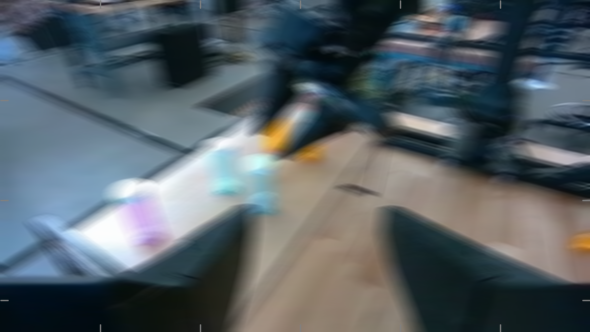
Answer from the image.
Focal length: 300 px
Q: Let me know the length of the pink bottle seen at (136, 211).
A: Best guess, 6.2 centimetres.
